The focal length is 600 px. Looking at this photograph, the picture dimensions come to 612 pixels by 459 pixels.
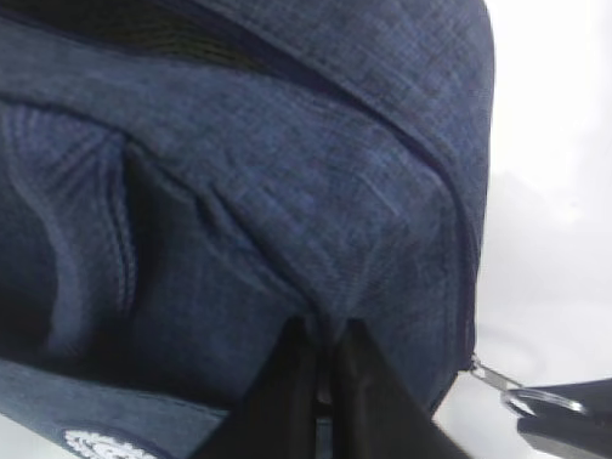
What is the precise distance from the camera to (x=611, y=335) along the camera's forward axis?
235 mm

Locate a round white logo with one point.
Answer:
[114,452]

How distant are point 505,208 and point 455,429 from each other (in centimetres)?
9.6

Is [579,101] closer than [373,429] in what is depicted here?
No

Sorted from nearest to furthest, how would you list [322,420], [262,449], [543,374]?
1. [262,449]
2. [322,420]
3. [543,374]

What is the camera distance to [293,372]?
0.311 feet

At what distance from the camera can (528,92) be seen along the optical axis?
0.937 feet

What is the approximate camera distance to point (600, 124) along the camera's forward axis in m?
0.277

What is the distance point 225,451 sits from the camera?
75 millimetres

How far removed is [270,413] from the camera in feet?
0.276

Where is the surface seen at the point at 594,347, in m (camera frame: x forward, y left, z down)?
(0.233, -0.111, 0.046)

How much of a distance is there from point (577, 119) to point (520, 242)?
0.072 meters

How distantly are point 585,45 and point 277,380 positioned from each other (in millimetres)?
274

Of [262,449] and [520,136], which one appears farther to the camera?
[520,136]

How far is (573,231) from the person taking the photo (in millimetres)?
255

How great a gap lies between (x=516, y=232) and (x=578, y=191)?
0.118ft

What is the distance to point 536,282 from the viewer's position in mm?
246

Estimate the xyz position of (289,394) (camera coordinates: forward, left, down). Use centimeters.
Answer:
(8.9, 0.2, 2.4)
